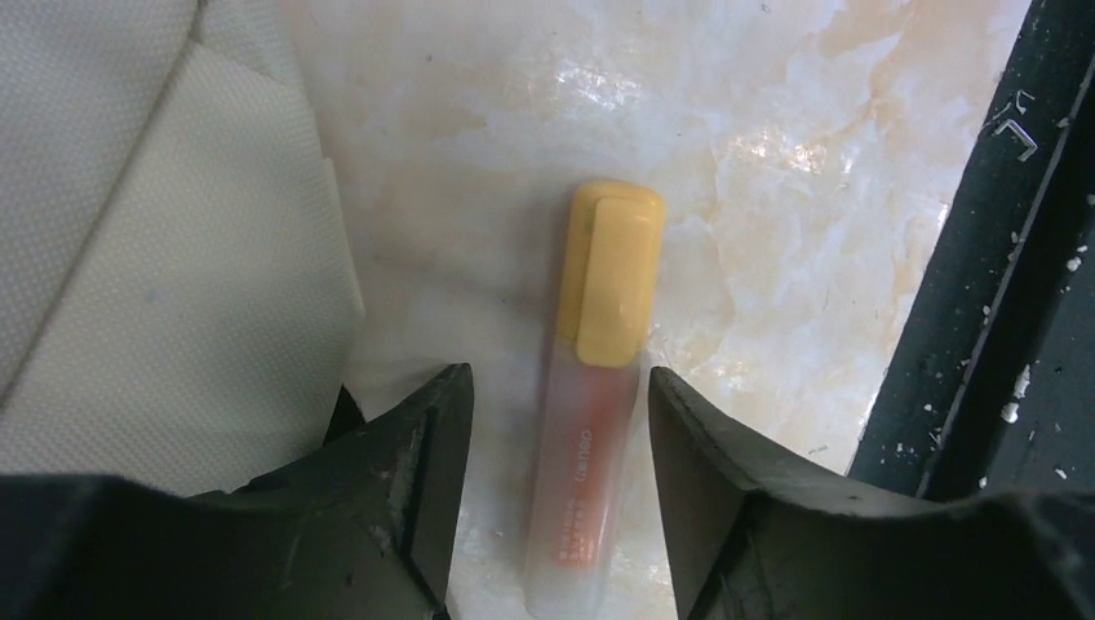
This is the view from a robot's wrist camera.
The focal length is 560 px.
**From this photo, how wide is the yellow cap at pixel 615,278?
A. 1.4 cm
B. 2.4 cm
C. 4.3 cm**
B. 2.4 cm

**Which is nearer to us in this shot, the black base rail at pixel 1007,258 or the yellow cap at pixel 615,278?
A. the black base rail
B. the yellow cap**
B. the yellow cap

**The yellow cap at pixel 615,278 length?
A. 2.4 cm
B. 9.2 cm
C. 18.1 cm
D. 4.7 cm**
D. 4.7 cm

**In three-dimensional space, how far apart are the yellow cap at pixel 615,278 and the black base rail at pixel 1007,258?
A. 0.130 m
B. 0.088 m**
A. 0.130 m

